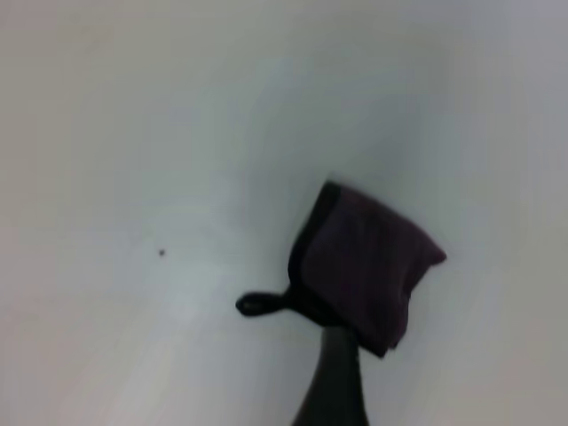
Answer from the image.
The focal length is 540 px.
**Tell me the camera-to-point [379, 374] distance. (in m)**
Roughly 0.452 metres

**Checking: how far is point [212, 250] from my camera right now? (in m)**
Roughly 0.426 metres

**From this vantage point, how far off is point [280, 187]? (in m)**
Roughly 0.426 metres

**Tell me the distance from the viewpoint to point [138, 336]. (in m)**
Roughly 0.429 metres

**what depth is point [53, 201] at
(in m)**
Roughly 0.410 metres

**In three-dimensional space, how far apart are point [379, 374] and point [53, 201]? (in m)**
Roughly 0.294 metres

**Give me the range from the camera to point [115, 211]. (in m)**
Roughly 0.416 metres

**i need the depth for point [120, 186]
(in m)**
Roughly 0.414 metres

